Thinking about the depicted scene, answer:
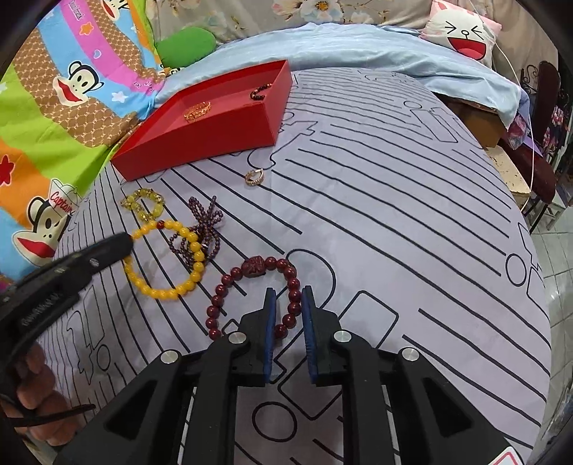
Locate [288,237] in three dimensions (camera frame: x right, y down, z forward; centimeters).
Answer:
(0.0, -0.2, 15.3)

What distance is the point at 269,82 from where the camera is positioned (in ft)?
1.118

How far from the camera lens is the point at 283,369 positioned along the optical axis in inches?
4.22

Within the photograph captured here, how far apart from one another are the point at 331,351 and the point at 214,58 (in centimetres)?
102.2

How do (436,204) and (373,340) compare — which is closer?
(373,340)

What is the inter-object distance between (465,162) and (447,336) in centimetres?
16.3

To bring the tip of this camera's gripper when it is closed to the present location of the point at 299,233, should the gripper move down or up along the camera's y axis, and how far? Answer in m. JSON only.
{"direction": "up", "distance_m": 0.041}

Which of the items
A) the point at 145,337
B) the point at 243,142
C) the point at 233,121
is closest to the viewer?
the point at 145,337

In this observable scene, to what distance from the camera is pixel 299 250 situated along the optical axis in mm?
146

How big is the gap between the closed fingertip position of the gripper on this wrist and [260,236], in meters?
0.053

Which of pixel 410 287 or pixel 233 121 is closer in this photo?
pixel 410 287

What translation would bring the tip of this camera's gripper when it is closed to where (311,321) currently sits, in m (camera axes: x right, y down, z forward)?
(0.009, -0.002, -0.039)

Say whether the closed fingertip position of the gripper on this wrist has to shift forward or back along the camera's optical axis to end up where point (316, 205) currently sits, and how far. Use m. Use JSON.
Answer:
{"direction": "forward", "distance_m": 0.034}

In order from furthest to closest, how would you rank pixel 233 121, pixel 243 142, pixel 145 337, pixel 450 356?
pixel 243 142, pixel 233 121, pixel 145 337, pixel 450 356

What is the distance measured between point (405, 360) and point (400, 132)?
0.216 m

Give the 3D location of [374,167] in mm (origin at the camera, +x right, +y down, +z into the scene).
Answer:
(73, -62, 172)

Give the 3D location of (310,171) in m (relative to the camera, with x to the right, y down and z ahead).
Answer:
(0.019, -0.059, 0.184)

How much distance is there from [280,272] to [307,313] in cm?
4.6

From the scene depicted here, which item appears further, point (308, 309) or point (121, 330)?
point (121, 330)

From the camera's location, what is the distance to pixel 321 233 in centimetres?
14.9

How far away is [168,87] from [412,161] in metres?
0.740

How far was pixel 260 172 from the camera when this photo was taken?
19.6 centimetres

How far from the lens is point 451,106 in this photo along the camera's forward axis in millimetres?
389

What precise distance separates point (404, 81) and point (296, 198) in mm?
352

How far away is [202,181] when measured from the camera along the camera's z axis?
0.701ft

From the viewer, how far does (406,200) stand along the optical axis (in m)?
0.147

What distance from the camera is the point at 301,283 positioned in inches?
5.26
